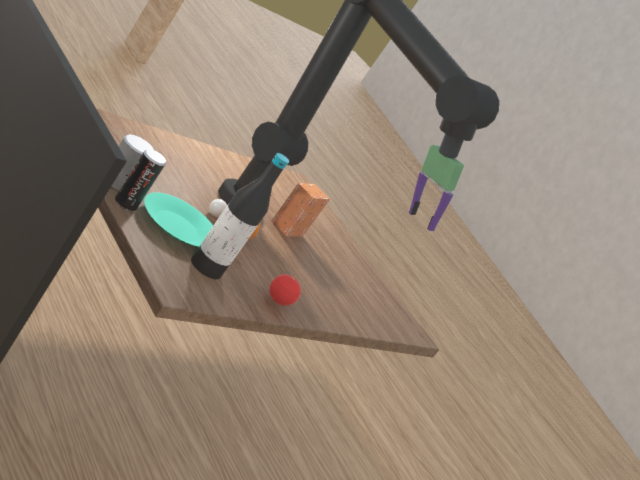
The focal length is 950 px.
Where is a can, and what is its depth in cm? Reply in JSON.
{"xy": [140, 180], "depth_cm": 198.4}
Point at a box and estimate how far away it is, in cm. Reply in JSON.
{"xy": [300, 209], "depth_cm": 239.6}
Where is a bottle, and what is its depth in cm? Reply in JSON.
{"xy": [237, 222], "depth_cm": 194.3}
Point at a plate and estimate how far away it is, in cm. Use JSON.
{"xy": [178, 218], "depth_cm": 212.7}
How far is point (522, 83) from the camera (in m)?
6.032
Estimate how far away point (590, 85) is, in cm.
556.4
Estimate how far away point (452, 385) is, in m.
3.941
